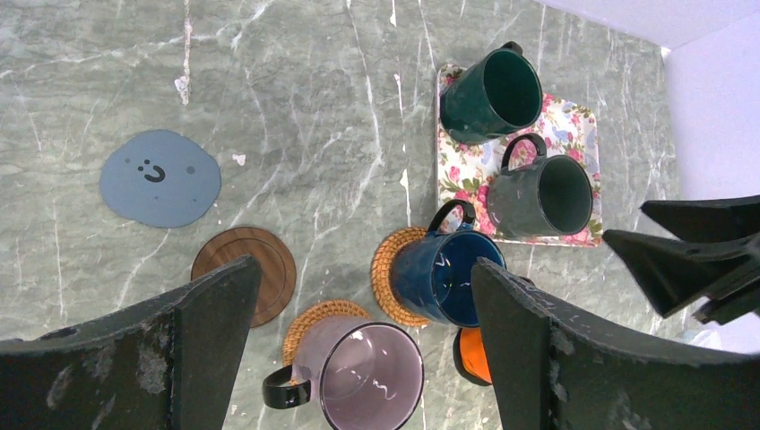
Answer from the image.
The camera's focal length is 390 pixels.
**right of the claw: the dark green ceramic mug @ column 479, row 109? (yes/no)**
yes

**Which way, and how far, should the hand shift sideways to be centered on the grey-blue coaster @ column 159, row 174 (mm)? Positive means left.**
181

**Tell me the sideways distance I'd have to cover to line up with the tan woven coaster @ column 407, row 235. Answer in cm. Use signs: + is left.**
-3.6

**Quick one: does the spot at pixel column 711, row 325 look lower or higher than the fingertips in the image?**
lower

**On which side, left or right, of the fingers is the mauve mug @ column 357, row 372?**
left

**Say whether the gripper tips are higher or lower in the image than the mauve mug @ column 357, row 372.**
higher

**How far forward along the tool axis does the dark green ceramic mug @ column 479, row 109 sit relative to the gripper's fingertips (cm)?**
26.7

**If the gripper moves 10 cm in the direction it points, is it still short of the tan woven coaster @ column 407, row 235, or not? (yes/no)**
yes

